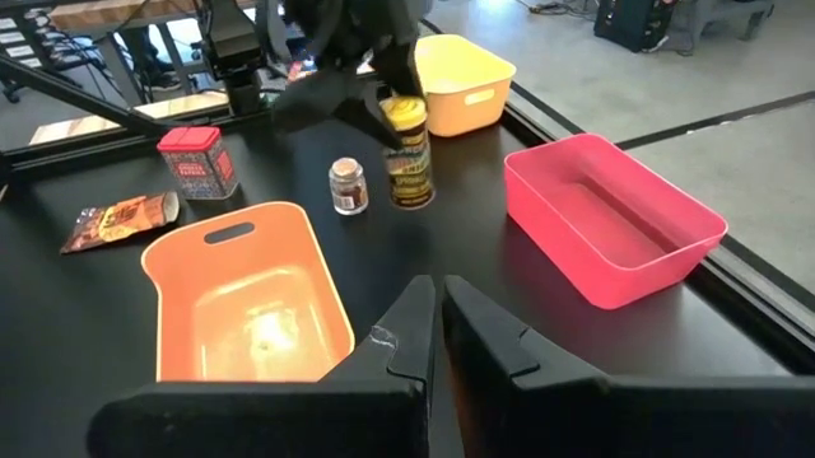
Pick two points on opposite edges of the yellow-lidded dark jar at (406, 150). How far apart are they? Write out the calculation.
True size ~ 11.6 cm
Edges: (402, 95), (412, 209)
Size in the image = sqrt((412 - 402)**2 + (209 - 95)**2) = 114 px
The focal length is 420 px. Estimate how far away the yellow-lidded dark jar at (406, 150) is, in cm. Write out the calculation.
Distance from the camera = focal length * true size / size in the image = 420 * 11.6 / 114 = 42.7 cm
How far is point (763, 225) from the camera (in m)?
1.618
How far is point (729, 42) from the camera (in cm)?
292.3
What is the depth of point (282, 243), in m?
0.410
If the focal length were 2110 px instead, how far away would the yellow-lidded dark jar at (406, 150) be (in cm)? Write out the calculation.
Distance from the camera = focal length * true size / size in the image = 2110 * 11.6 / 114 = 214.7 cm
